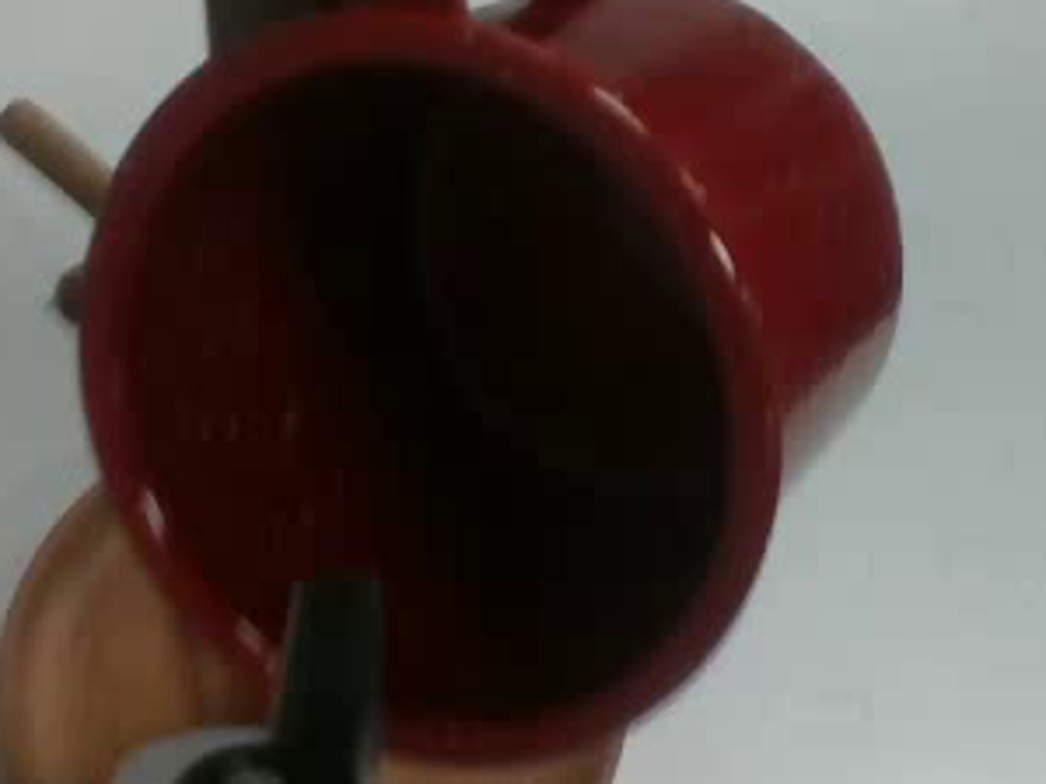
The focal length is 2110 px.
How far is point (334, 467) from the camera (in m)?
0.316
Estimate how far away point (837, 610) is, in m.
0.515
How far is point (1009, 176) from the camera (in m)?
0.613
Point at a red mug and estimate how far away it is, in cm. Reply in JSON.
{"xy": [488, 306], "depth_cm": 33.6}
